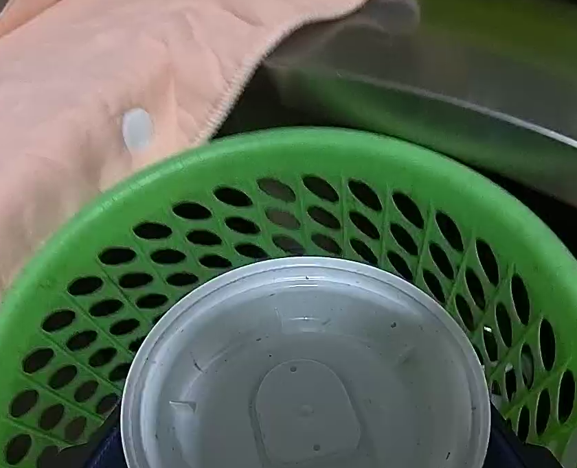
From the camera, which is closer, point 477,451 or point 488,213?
point 477,451

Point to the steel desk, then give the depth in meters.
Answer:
(474,54), 0.193 meters

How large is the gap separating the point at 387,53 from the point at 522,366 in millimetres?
165

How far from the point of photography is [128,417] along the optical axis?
9.4cm

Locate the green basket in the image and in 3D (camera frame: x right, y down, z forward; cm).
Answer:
(42, 261), at (-12.2, 1.0, 18.4)

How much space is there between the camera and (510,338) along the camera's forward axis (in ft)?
0.57

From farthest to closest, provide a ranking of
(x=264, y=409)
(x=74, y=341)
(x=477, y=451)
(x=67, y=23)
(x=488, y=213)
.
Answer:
1. (x=67, y=23)
2. (x=74, y=341)
3. (x=488, y=213)
4. (x=264, y=409)
5. (x=477, y=451)

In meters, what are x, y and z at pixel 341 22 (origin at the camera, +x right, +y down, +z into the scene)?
(0.031, -0.129, 0.234)

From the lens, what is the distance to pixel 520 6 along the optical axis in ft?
0.80

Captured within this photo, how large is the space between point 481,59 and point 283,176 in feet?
0.40

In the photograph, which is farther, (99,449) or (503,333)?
(503,333)

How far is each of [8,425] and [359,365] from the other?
0.16 metres

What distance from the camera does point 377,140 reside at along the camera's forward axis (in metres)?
0.19

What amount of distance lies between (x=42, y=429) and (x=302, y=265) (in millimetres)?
162

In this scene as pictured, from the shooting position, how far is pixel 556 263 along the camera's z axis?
139 mm

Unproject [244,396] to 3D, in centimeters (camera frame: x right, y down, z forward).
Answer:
(-1.2, 4.2, 10.4)

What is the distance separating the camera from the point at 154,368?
10.3 cm

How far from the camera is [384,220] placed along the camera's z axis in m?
0.21

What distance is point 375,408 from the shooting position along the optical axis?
0.10 m

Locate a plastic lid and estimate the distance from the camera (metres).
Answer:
(304, 412), 0.101 metres
